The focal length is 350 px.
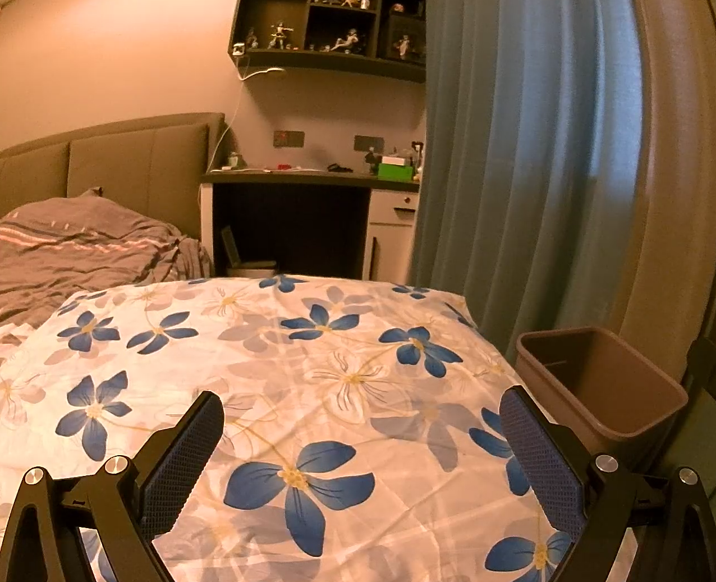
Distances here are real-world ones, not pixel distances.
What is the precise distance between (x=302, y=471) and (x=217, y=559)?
3.58 inches

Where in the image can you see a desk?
[309, 189]

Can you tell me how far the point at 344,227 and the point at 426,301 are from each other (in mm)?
1122

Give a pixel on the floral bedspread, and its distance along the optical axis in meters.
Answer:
(309, 390), 0.298 meters

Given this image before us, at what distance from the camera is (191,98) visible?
4.897 feet

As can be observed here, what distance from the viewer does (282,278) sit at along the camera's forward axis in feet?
1.83

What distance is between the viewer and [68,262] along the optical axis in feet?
3.06

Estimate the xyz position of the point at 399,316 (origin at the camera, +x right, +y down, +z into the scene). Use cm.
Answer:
(5.6, 3.5, 45.9)

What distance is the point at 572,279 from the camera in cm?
71.9

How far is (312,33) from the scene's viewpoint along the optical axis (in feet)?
4.45

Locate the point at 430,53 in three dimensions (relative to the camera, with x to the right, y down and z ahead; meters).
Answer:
(0.319, -1.074, 1.246)

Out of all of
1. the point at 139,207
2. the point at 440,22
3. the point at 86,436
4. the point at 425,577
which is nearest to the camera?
the point at 425,577

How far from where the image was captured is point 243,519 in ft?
0.56

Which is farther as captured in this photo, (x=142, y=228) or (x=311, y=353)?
(x=142, y=228)

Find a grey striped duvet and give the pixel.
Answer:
(29, 262)

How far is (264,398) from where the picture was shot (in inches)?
11.00

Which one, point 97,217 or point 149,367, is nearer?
point 149,367

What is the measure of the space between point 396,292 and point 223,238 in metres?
1.19

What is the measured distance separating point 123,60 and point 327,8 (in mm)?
1199

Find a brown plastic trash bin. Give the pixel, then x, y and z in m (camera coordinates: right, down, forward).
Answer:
(599, 385), at (0.419, 0.161, 0.468)

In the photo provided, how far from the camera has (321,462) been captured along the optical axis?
22.6 cm
